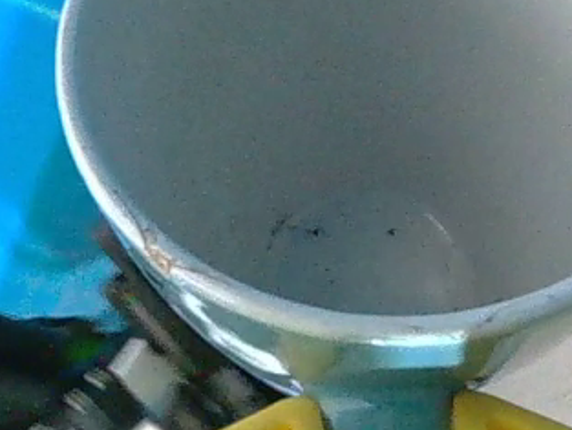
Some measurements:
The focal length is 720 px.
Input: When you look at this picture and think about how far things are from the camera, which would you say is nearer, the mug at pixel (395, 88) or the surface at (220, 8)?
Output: The surface at (220, 8).
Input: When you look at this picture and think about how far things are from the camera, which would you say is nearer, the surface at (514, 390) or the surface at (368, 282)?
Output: The surface at (368, 282).
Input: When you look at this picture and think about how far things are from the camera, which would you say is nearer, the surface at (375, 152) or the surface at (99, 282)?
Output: The surface at (375, 152).
